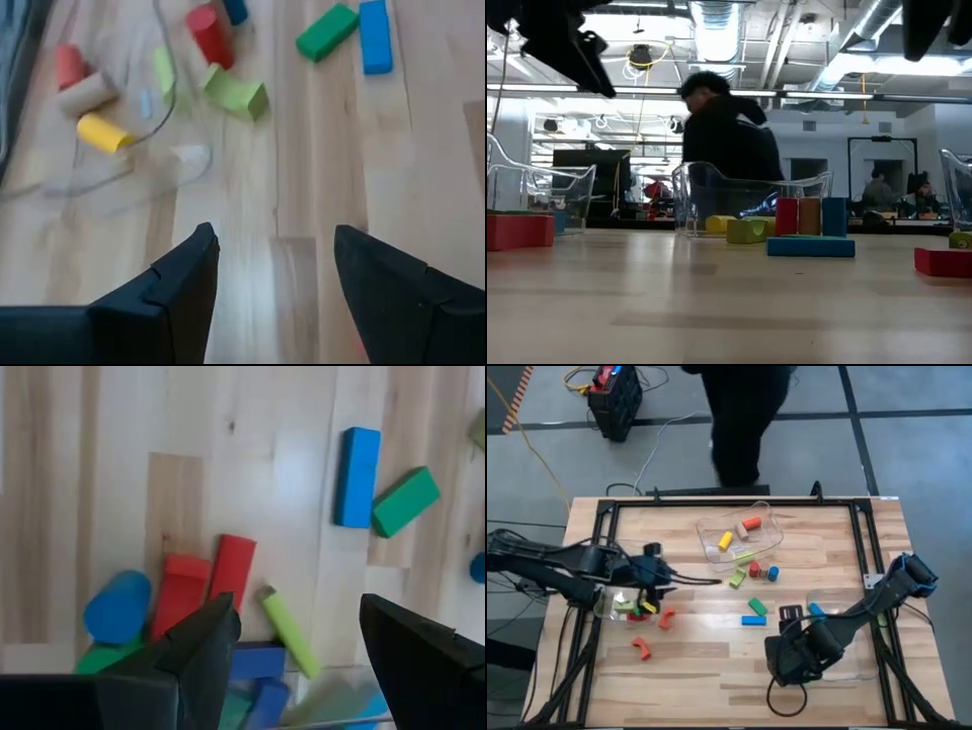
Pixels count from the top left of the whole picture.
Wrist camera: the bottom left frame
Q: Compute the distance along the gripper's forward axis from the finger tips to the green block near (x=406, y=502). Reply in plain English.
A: To be level with the green block near (x=406, y=502), the gripper must still advance 162 mm.
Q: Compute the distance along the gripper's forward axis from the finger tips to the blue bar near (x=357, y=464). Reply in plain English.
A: To be level with the blue bar near (x=357, y=464), the gripper must still advance 158 mm.
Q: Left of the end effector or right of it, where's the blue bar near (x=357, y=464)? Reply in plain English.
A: With the gripper as reference, the blue bar near (x=357, y=464) sits to the right.
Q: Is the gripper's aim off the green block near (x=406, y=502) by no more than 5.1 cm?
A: Nope.
